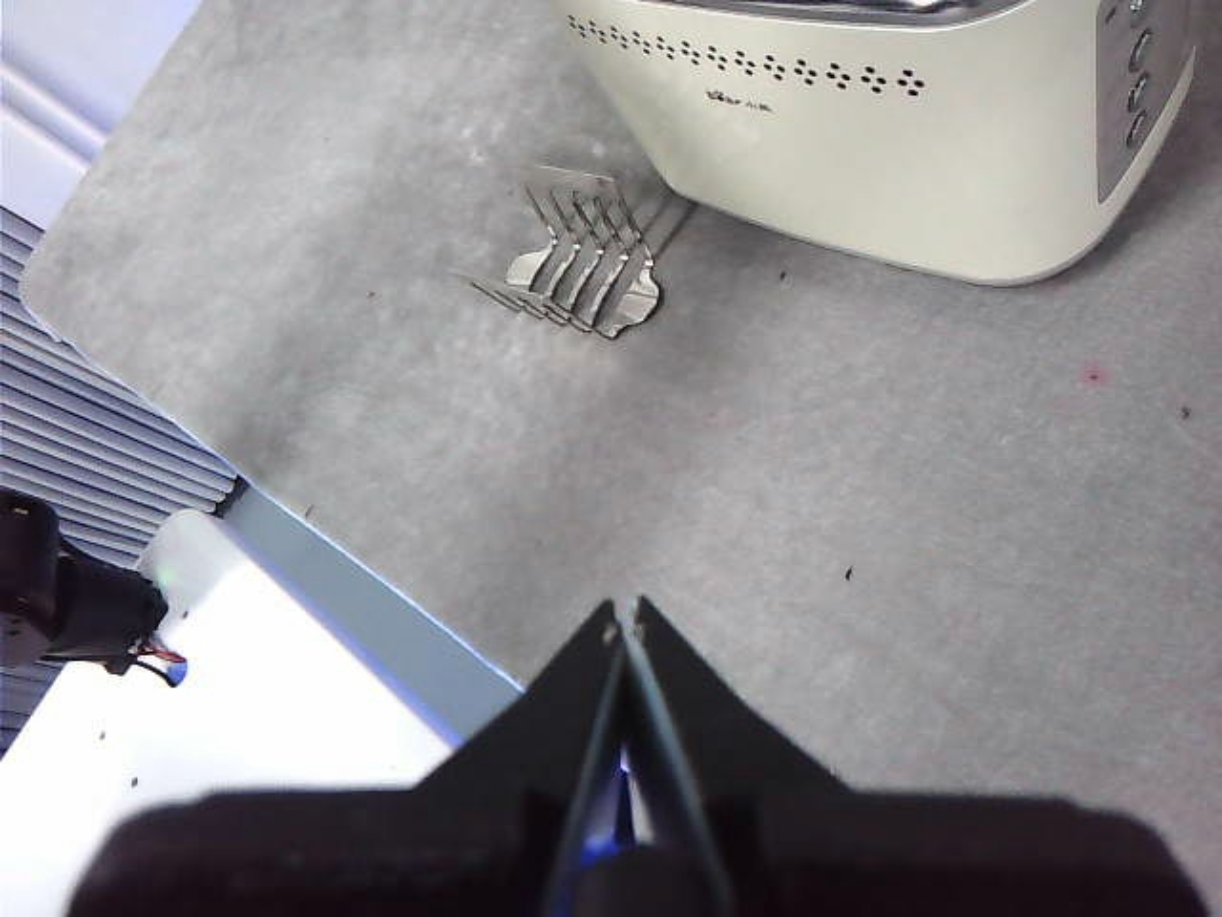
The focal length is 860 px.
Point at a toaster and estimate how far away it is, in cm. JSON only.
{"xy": [898, 155], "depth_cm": 32.9}
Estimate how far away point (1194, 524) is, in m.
0.34
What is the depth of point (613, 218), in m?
0.53
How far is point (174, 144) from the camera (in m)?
0.81
